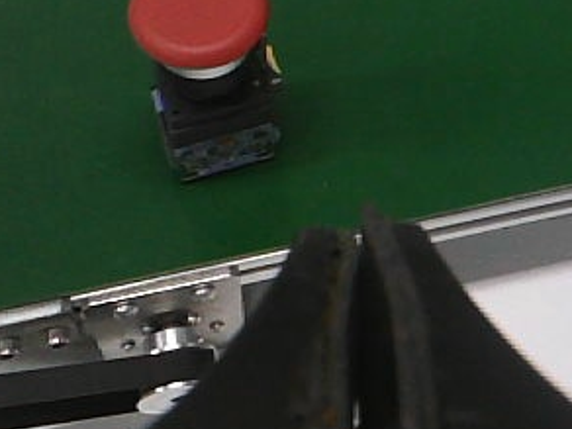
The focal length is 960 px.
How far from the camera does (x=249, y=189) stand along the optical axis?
32.0 cm

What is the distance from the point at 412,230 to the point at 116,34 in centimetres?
25.2

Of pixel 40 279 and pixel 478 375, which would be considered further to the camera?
pixel 40 279

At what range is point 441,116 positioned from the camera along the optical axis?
1.082 ft

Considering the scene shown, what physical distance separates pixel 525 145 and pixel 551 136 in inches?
0.40

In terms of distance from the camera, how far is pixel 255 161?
0.323 m

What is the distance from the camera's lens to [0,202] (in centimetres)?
32.1

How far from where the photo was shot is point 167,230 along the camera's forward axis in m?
0.315

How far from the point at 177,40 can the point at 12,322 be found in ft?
0.353

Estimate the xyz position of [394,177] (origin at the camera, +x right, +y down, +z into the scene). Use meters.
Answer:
(0.036, -0.012, 0.321)

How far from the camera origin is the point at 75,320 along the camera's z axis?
30.9 cm

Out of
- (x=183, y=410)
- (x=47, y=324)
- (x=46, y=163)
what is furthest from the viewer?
(x=46, y=163)

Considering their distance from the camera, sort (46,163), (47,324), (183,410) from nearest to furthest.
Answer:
(183,410) → (47,324) → (46,163)

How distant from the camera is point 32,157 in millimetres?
327

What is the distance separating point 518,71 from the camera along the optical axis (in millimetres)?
336

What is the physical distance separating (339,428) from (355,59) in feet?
0.881

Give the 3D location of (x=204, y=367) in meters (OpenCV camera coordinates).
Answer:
(-0.025, 0.048, 0.320)

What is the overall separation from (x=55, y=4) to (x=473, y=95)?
0.511 feet

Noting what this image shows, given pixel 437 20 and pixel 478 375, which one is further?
pixel 437 20

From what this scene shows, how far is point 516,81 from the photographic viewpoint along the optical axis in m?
0.335

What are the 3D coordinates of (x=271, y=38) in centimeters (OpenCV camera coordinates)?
(-0.6, -6.4, 34.5)

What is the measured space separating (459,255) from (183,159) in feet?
0.389
